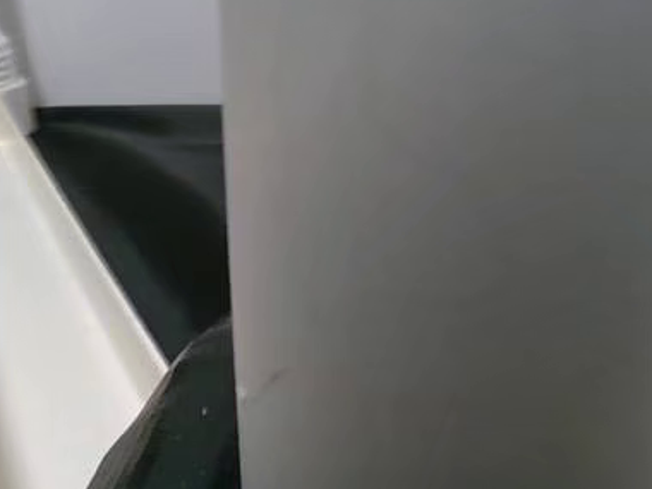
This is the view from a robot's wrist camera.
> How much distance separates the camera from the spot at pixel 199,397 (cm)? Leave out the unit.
6.5
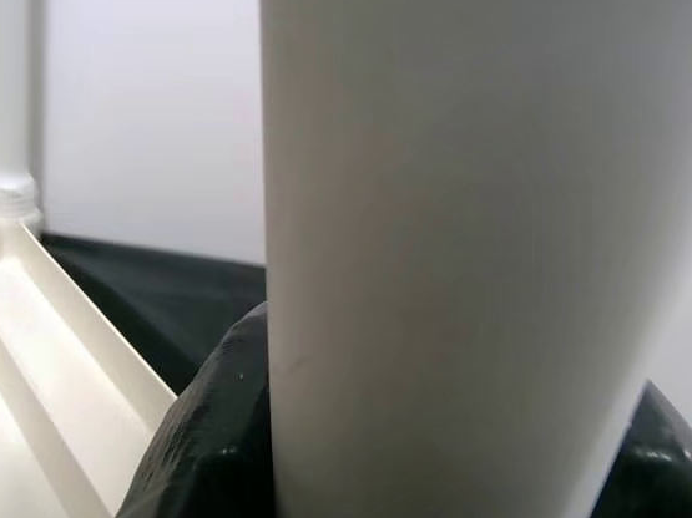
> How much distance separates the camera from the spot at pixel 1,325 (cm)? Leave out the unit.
32.7
